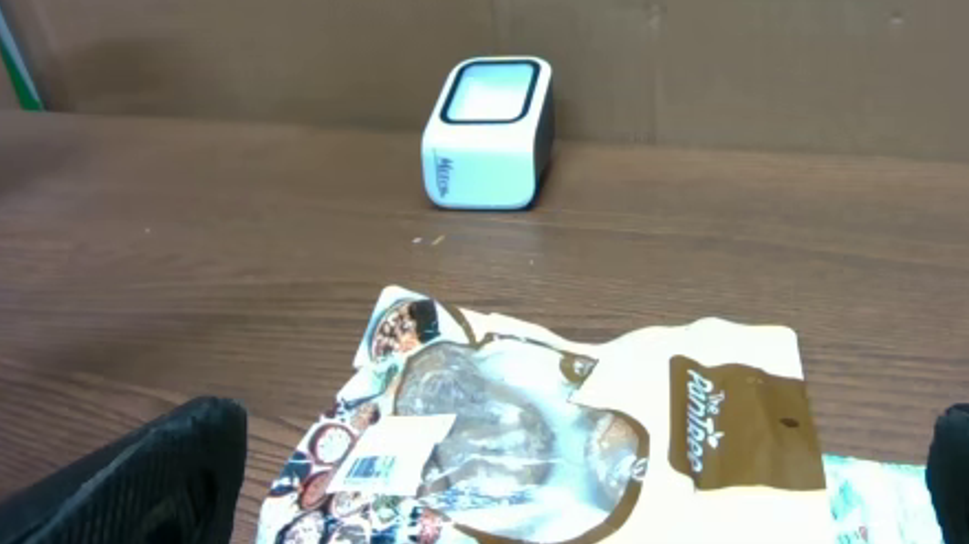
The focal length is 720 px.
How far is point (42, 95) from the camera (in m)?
0.928
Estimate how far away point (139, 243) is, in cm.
55.6
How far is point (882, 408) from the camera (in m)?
0.344
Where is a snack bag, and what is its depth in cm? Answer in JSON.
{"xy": [516, 450], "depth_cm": 30.6}
